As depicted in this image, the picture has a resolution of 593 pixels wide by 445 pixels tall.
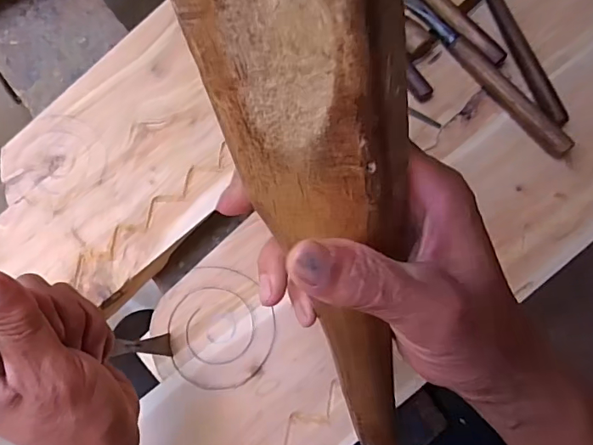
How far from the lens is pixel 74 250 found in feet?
1.403

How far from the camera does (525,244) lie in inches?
17.40

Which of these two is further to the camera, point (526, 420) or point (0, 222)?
point (0, 222)

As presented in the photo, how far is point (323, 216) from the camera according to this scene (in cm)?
18.1

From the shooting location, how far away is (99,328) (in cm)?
27.4

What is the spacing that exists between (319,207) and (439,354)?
71mm

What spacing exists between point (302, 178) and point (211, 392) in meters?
0.287

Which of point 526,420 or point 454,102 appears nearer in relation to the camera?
point 526,420

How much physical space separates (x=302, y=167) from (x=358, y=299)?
0.049 meters

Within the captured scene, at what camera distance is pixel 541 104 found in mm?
470

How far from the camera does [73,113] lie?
466 millimetres

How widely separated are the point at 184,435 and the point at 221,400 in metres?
0.040

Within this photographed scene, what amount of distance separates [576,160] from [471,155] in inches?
3.76

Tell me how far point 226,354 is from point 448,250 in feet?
0.862

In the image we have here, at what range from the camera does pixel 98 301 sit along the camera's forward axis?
42.0 centimetres

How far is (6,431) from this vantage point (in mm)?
228

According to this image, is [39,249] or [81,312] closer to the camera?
[81,312]

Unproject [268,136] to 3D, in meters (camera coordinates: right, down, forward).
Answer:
(-0.010, -0.030, 0.168)

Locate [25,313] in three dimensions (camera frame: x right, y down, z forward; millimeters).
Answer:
(-127, 43, 216)

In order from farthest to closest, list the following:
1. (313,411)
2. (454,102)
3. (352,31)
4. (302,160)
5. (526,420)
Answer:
(454,102) → (313,411) → (526,420) → (302,160) → (352,31)

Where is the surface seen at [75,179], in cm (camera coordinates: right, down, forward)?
(-21.2, -4.1, 44.6)

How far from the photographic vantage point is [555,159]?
462 millimetres

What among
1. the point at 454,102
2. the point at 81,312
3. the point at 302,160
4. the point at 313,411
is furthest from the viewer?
the point at 454,102
